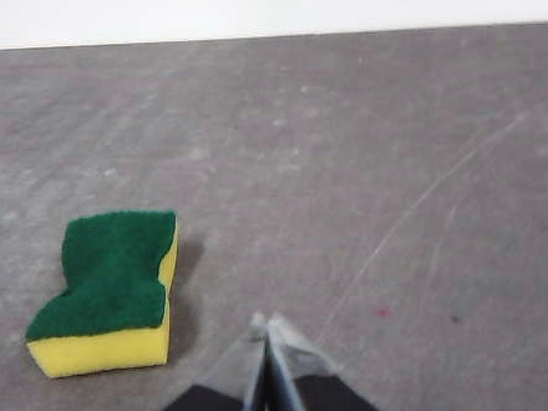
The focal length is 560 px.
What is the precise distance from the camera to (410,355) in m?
0.28

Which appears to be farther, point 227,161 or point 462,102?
point 462,102

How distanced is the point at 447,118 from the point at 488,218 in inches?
6.18

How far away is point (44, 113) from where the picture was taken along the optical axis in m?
0.60

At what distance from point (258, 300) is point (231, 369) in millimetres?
221

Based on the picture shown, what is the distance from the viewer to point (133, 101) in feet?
1.99

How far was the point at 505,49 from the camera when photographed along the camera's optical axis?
0.64m

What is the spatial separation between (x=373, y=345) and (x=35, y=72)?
0.61m

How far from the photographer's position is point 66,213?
0.42 m

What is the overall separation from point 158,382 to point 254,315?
6.1 centimetres

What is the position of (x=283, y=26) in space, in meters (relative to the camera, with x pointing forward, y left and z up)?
(0.753, -0.012, 0.236)

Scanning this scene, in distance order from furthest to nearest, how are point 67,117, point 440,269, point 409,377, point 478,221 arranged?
point 67,117
point 478,221
point 440,269
point 409,377

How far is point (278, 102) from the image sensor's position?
56.6cm

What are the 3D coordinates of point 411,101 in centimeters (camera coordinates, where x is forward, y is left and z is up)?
(53.9, -13.1, 9.9)

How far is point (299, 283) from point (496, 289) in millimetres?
109

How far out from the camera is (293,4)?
28.96 inches

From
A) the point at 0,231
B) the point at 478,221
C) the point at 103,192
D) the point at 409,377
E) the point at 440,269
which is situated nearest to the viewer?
the point at 409,377

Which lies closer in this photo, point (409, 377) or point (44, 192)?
point (409, 377)

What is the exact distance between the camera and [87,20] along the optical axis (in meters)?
0.78

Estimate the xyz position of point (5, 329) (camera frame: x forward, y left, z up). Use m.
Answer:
(0.320, 0.154, -0.071)

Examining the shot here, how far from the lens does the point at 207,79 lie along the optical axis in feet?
2.11

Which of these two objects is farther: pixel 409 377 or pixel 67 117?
pixel 67 117

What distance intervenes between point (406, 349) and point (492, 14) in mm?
566
